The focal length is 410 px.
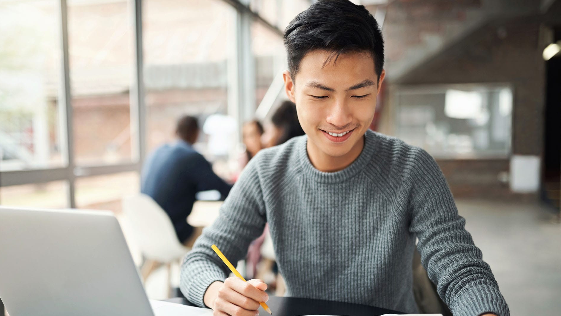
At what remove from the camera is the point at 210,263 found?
3.37ft

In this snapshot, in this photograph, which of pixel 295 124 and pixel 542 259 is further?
pixel 542 259

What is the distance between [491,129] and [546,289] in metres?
4.92

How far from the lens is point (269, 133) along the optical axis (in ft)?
9.38

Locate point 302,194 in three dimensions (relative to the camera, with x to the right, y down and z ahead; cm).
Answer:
(6, 10, 110)

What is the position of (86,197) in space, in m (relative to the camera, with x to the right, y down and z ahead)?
(-1.26, 0.26, 2.70)

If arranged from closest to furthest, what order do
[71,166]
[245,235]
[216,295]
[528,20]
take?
1. [216,295]
2. [245,235]
3. [71,166]
4. [528,20]

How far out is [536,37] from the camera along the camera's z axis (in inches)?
274

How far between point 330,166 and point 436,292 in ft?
1.38

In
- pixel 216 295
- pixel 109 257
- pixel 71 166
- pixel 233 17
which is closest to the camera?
pixel 109 257

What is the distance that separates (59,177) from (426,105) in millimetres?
6492

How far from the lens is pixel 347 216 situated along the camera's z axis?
105 centimetres

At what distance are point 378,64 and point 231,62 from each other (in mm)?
4127

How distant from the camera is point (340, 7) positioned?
931 mm

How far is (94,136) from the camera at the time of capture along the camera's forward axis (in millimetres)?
2846

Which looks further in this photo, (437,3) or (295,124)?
(437,3)

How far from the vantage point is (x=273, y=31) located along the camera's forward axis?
18.1 ft

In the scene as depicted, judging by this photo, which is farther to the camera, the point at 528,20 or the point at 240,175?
the point at 528,20

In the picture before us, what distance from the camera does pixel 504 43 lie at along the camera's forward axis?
23.4 feet

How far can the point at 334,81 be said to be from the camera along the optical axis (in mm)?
908

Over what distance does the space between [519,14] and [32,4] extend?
6381 mm

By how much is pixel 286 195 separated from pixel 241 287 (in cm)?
39

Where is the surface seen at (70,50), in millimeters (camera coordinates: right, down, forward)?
(-1274, -653, 2526)
